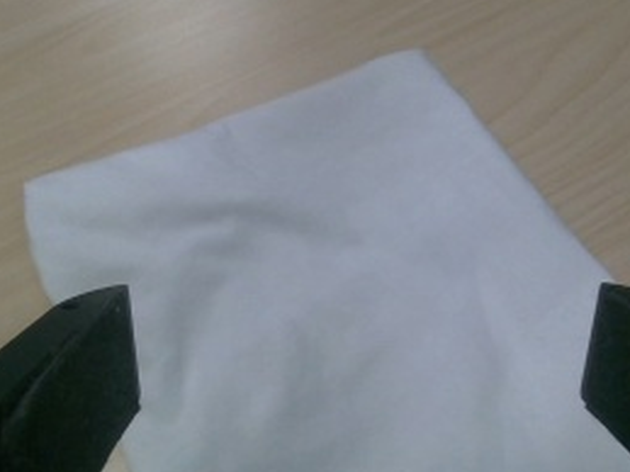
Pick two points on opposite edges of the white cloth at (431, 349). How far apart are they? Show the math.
Actual size ≈ 16.7 cm
Edge pixels: (133, 471), (606, 279)
Size in the image = sqrt((606 - 133)^2 + (471 - 279)^2) = 510 px
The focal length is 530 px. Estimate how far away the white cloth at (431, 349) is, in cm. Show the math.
Depth = focal length * actual size / size in the image = 530 * 16.7 / 510 = 17.4 cm
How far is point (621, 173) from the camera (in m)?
0.214
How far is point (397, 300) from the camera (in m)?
0.179
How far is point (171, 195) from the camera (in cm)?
18.7
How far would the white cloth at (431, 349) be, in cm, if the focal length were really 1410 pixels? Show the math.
Depth = focal length * actual size / size in the image = 1410 * 16.7 / 510 = 46.2 cm
